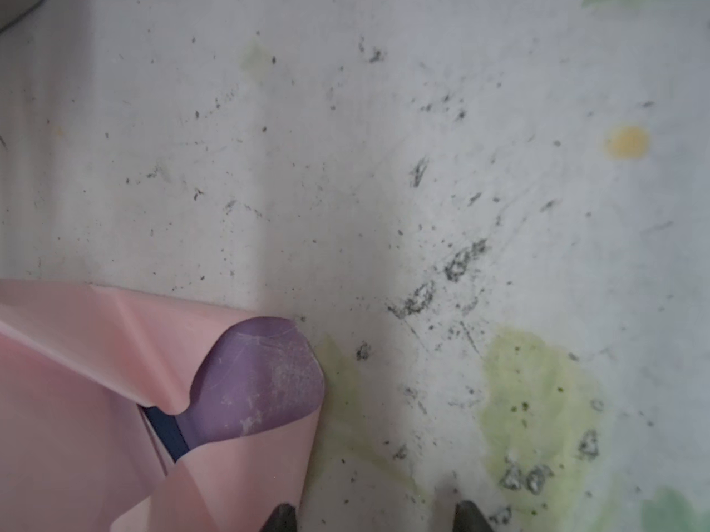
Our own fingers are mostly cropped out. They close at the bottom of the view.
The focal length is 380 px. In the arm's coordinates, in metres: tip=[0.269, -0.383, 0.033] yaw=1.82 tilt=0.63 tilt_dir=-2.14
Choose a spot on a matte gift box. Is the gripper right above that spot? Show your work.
Matte gift box: pixel (167, 434)
Where the gripper would land: (401, 496)
Error right in the image: about -0.083 m
Error up in the image: about 0.010 m
Image right, in the arm's axes = (cos(yaw), sin(yaw)) = (cos(1.82), sin(1.82)) = (-0.247, 0.969)
Image up, in the arm's axes = (-sin(yaw), cos(yaw)) = (-0.969, -0.247)
Move = error right * image right + error up * image up = -0.083 * (-0.247, 0.969) + 0.010 * (-0.969, -0.247) = (0.011, -0.083) m
Goal = tip + move = (0.269, -0.383) + (0.011, -0.083) = (0.280, -0.466) m
Length of the move = sqrt(0.011^2 + (-0.083)^2) = 0.084 m
Lined up (within 0.02 m)? 0.084 >= 0.02, so no
